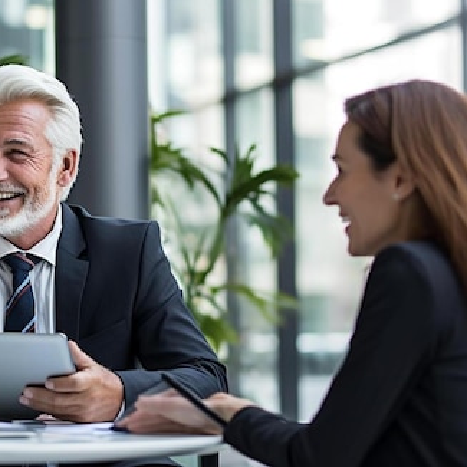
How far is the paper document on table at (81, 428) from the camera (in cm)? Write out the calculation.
Endpoints: (41, 430), (113, 430)
Physical span: about 12.8 cm
Apparent span = 113 - 41 = 72 px
Focal length: about 1330 px
Distance from the camera = focal length * physical span / apparent span = 1330 * 12.8 / 72 = 236.4 cm
